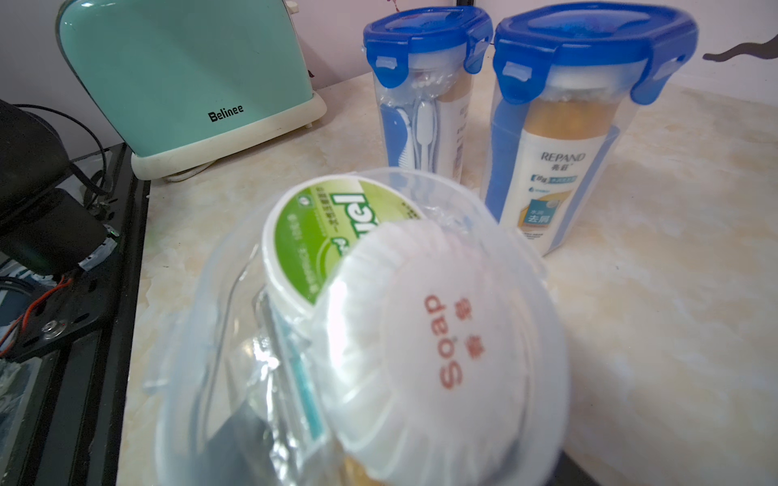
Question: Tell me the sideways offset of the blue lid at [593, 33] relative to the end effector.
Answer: Right: 10.1 centimeters.

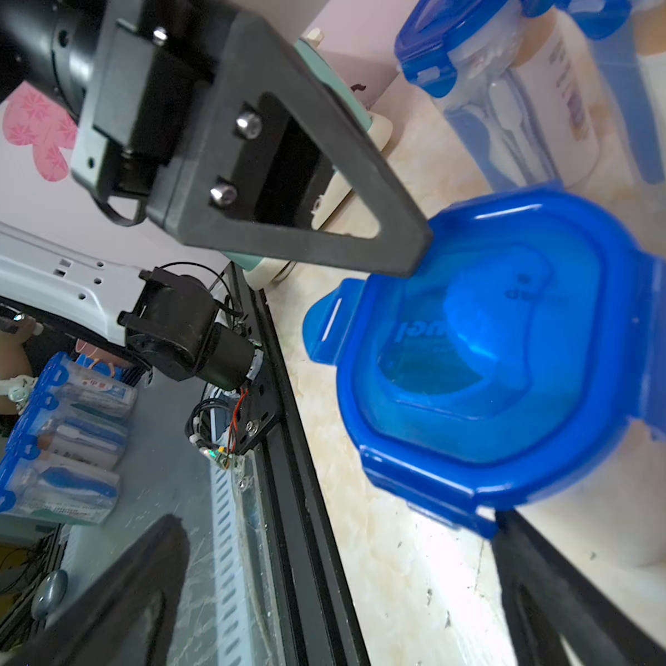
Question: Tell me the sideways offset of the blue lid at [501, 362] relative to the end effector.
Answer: Right: 4.0 centimeters.

